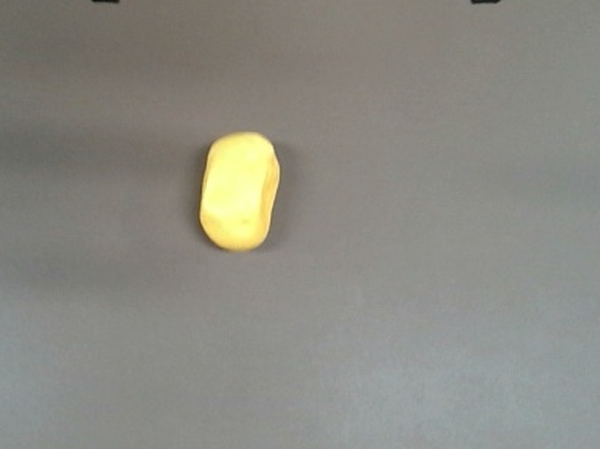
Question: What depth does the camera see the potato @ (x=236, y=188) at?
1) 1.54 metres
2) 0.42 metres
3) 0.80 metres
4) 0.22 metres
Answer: 2

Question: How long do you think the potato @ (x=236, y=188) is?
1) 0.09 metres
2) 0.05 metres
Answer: 1

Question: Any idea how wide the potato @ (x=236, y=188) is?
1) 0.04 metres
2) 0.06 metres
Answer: 2

